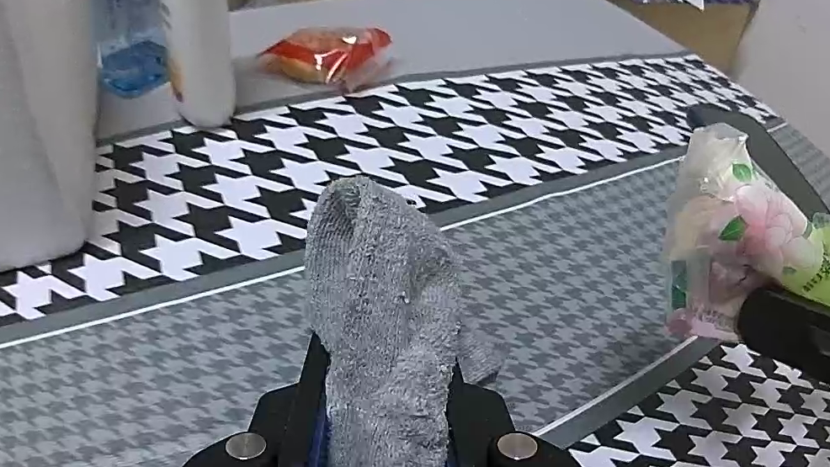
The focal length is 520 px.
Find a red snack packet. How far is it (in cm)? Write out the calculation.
Pixel: (316, 54)
Endpoints: (259, 59), (388, 59)
Apparent size = 388 - 259 = 129 px
Physical size: about 8.6 cm
Depth = focal length * physical size / apparent size = 520 * 8.6 / 129 = 34.7 cm
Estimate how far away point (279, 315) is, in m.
0.197
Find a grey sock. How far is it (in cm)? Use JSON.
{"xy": [385, 309], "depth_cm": 9.5}
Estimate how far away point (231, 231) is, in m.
0.228
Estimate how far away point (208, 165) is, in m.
0.261
